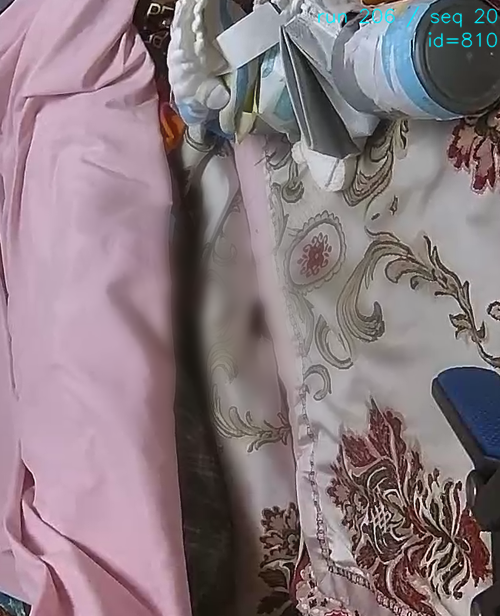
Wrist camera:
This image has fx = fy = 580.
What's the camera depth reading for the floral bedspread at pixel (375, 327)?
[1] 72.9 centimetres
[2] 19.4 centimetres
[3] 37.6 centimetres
[3] 37.6 centimetres

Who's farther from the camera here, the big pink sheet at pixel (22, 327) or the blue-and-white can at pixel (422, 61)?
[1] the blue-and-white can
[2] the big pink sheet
[2] the big pink sheet

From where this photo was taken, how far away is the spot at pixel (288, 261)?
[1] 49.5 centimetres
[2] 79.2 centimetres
[1] 49.5 centimetres

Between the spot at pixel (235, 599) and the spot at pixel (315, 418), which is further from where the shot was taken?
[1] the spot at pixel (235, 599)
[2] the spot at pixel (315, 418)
[1] the spot at pixel (235, 599)

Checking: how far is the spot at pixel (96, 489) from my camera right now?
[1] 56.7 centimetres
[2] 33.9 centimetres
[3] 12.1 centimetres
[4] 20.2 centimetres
[1] 56.7 centimetres

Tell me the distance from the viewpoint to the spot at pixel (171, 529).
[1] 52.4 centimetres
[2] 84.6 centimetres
[1] 52.4 centimetres

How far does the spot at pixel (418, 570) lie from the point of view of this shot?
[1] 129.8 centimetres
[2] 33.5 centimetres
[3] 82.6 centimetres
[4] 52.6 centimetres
[2] 33.5 centimetres

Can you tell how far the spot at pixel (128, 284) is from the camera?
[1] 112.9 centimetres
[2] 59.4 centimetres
[2] 59.4 centimetres

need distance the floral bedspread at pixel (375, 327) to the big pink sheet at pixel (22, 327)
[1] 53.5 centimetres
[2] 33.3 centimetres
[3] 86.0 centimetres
[1] 53.5 centimetres

